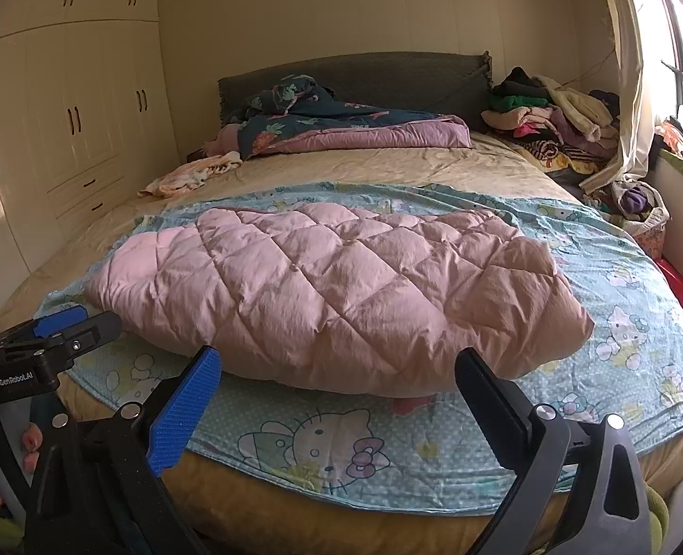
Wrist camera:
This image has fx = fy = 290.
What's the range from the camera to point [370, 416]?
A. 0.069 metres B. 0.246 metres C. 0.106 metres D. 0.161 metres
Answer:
B
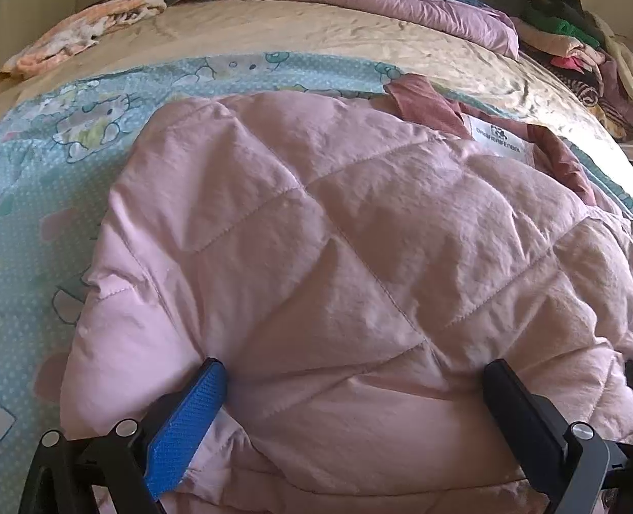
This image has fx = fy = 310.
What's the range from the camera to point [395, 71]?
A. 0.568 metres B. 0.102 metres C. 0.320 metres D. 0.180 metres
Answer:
C
